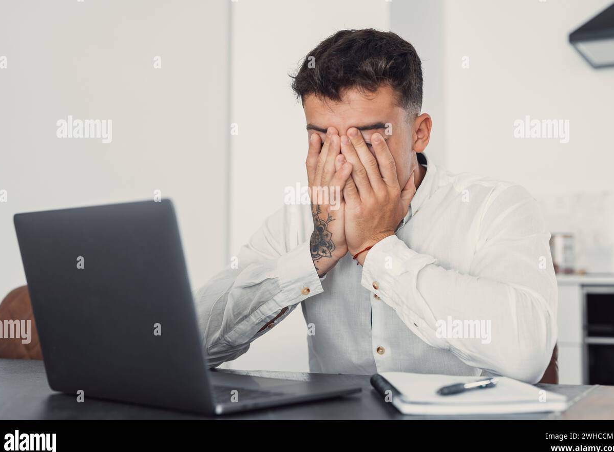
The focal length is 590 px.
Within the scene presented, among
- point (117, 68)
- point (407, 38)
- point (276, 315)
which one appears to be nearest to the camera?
point (276, 315)

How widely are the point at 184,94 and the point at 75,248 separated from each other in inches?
74.5

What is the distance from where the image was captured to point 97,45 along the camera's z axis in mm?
2079

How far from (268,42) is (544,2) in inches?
68.3

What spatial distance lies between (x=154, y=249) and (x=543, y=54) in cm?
310

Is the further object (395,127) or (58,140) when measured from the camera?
(58,140)

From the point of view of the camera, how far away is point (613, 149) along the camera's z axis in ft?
9.86

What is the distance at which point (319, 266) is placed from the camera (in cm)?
104

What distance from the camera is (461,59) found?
3306mm

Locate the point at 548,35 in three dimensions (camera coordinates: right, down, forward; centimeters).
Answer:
(130, -103, 315)

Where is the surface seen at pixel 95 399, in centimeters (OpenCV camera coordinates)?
(-25, 21, 71)

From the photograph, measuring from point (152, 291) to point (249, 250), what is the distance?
74 cm

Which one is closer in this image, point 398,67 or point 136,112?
point 398,67

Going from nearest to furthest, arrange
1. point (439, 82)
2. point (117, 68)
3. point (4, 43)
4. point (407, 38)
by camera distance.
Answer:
1. point (4, 43)
2. point (117, 68)
3. point (407, 38)
4. point (439, 82)

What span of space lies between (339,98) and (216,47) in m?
1.63

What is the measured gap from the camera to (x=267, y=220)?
138cm

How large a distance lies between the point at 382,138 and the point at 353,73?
0.14 meters

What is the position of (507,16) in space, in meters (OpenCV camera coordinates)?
(1.11, -1.16, 3.23)

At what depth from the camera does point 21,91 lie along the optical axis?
1.82 meters

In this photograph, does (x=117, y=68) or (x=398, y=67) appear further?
(x=117, y=68)

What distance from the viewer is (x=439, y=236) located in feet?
3.89

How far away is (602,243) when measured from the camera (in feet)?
9.96

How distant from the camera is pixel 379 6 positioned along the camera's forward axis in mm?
2172
